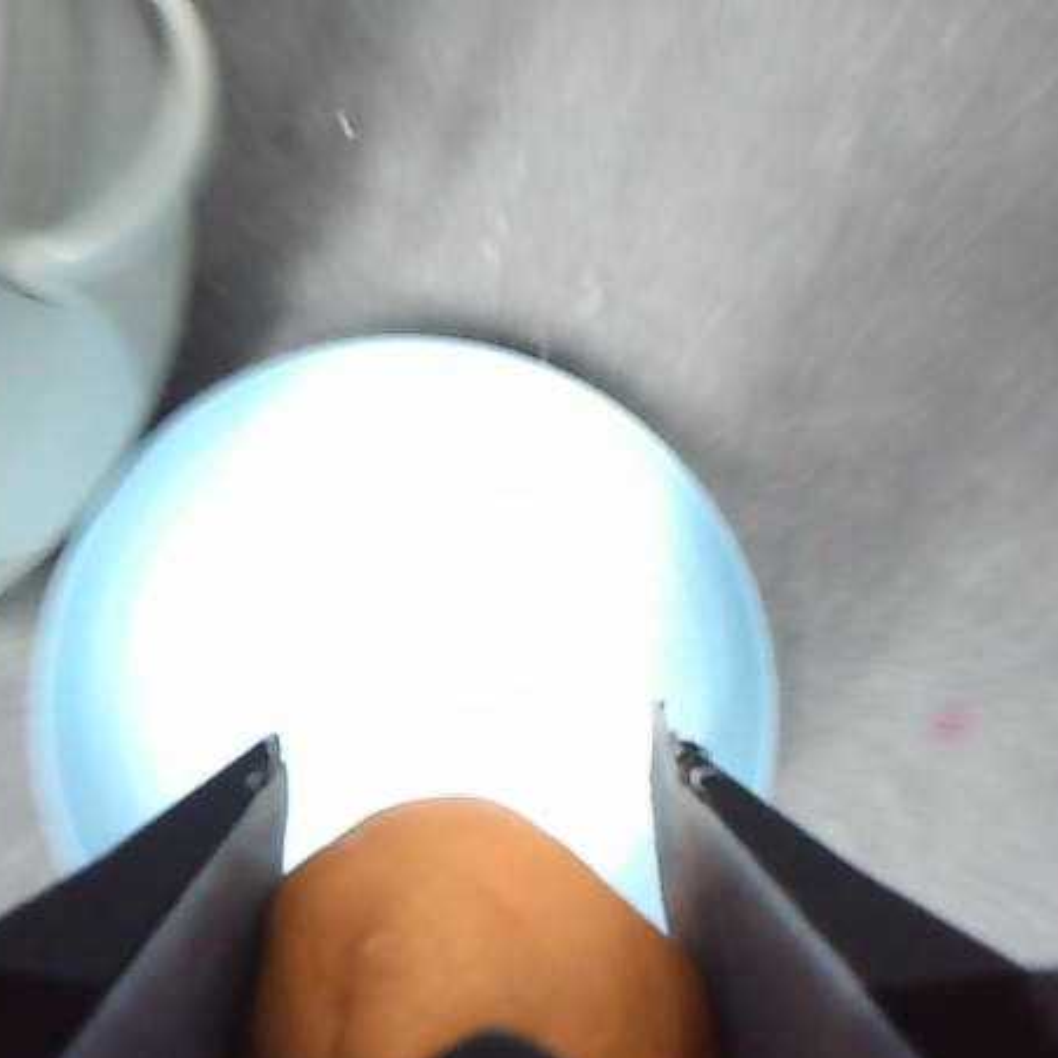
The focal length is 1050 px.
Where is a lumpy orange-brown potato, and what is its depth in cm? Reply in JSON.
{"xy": [444, 925], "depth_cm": 8.7}
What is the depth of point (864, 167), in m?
0.309
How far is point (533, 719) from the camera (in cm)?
30.5
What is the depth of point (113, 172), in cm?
21.7
